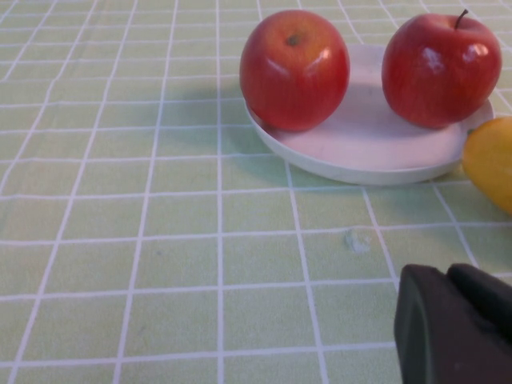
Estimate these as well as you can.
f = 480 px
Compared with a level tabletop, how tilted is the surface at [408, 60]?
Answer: 72°
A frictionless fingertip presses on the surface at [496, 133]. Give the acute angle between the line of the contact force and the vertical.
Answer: 27°
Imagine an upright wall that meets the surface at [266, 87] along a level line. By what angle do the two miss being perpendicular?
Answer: 86°
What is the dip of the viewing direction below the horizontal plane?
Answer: 41°
